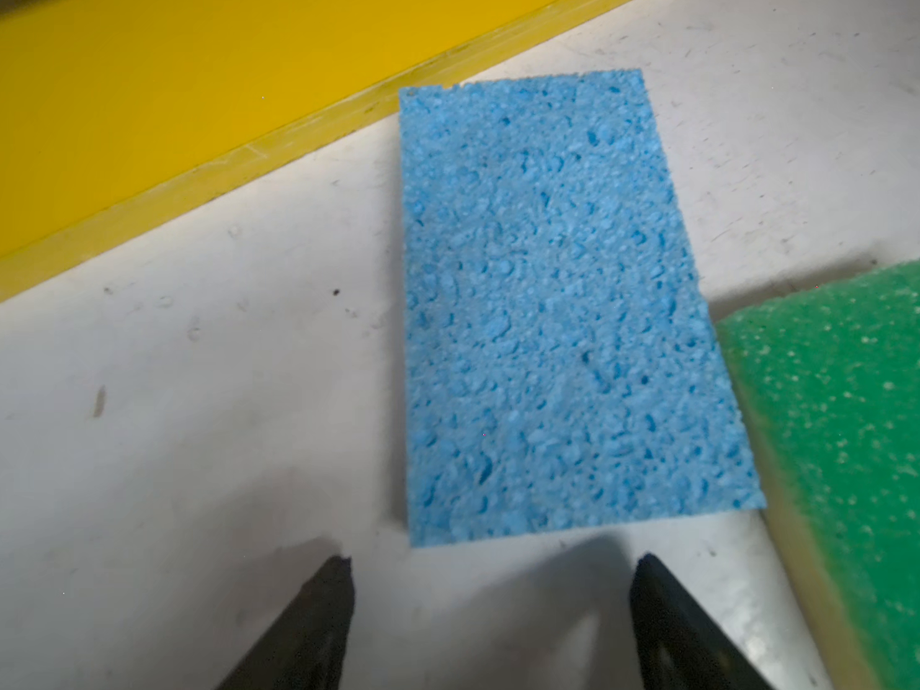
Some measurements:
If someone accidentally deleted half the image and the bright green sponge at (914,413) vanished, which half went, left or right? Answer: right
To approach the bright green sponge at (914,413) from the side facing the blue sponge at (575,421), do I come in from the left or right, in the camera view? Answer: left
